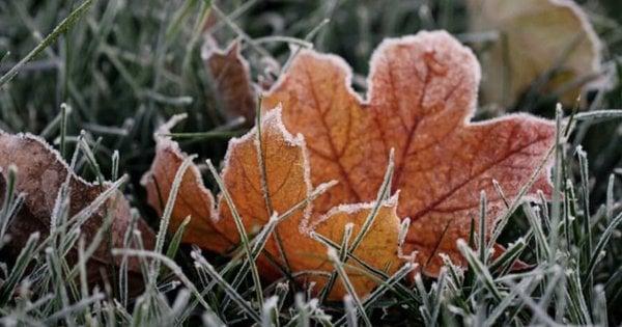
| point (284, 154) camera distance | 25 centimeters |
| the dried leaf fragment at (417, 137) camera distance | 28 centimeters |
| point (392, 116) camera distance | 28 centimeters |
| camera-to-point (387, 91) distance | 28 centimeters |
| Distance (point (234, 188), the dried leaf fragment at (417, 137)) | 5 centimeters |
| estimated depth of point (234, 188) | 26 centimeters |
